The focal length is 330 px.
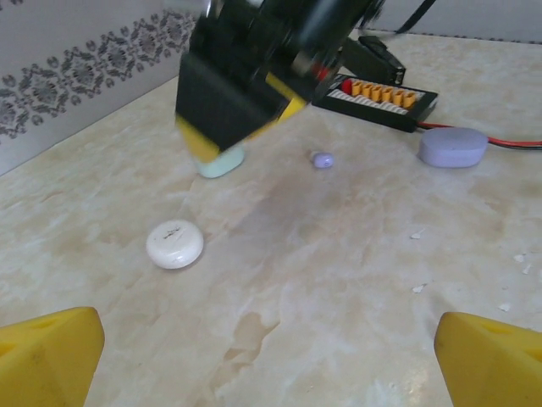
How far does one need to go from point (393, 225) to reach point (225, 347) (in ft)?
0.563

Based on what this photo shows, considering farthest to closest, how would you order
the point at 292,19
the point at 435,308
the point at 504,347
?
the point at 435,308, the point at 292,19, the point at 504,347

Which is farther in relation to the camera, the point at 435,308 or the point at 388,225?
the point at 388,225

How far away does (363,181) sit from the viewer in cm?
33.5

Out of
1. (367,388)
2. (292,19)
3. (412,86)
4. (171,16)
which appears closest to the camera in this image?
(292,19)

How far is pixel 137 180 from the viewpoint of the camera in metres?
0.393

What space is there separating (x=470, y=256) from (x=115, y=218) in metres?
0.331

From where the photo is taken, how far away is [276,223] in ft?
1.021

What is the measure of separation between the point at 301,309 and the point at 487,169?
0.231 meters

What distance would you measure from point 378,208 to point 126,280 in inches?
9.24

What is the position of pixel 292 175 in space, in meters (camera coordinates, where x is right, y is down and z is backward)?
(0.029, -0.033, -0.358)

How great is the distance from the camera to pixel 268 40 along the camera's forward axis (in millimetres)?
171

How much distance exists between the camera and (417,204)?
30.2 cm

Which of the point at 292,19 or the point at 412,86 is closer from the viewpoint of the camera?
the point at 292,19

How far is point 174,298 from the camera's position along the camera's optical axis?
27.0 cm

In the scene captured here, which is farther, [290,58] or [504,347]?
[290,58]

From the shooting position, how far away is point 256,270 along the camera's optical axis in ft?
0.909

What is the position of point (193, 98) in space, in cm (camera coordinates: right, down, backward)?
(-4.0, -5.9, -18.4)

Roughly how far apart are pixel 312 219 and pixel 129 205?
7.82 inches

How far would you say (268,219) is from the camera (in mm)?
317

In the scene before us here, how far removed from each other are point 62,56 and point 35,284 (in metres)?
0.327

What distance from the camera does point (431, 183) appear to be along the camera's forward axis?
1.041 ft

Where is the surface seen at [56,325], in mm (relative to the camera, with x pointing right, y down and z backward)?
(-50, 29, -79)
